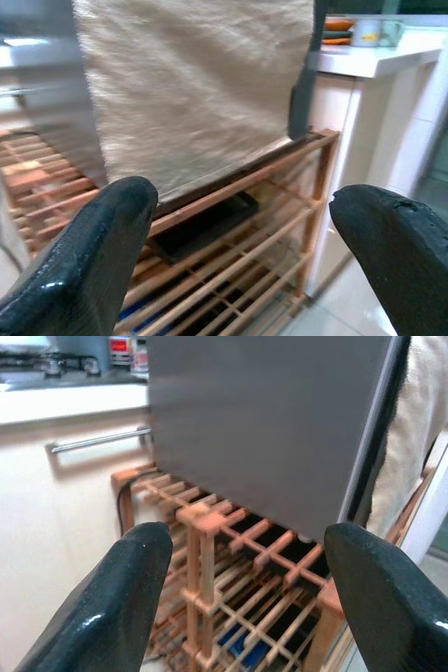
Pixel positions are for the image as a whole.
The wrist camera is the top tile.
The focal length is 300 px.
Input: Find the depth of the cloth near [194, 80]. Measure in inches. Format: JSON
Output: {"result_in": 14.0}
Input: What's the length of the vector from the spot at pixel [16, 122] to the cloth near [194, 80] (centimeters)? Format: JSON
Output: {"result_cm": 52.9}
